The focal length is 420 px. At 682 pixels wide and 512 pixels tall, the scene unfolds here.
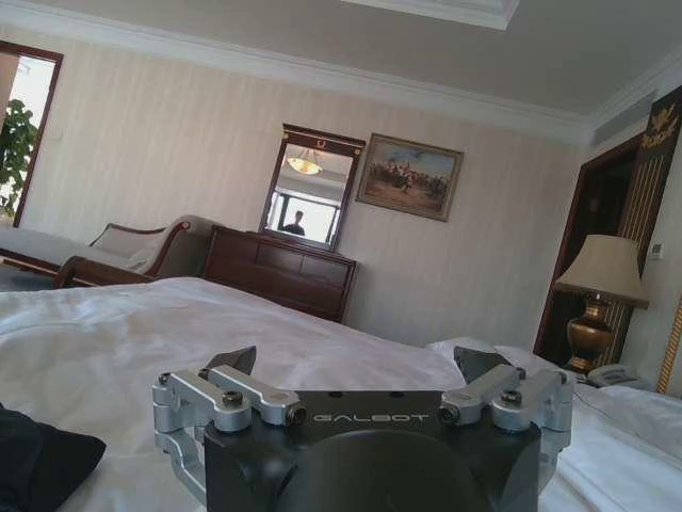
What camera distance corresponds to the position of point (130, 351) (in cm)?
70.0

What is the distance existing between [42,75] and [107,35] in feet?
2.833

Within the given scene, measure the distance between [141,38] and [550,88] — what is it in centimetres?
363.3

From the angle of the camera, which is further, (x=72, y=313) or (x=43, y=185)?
(x=43, y=185)

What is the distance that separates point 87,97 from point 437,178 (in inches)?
133.16

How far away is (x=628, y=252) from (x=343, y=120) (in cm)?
242.7

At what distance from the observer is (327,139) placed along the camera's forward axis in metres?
3.567

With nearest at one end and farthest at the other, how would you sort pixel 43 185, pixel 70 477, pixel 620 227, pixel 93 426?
pixel 70 477, pixel 93 426, pixel 620 227, pixel 43 185

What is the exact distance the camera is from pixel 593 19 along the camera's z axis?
7.569 ft

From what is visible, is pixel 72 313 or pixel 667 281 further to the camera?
pixel 667 281

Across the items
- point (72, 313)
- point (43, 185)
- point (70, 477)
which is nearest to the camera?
point (70, 477)

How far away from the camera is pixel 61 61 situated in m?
4.019

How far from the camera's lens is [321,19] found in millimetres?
2987

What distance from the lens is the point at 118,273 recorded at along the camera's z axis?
1.739 metres

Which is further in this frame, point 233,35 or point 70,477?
point 233,35

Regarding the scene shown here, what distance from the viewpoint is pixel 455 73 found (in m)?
3.222

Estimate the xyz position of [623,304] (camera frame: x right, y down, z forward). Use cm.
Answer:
(153.4, 24.0, 220.3)

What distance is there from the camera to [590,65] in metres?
2.708

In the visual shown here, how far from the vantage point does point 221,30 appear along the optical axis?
3.536 meters

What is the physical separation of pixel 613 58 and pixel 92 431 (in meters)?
3.255

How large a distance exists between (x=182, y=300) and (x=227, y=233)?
82.46 inches

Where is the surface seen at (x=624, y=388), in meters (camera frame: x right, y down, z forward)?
(0.981, 0.439, 1.403)

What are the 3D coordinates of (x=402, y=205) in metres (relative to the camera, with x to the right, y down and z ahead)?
(0.564, -0.459, 3.548)
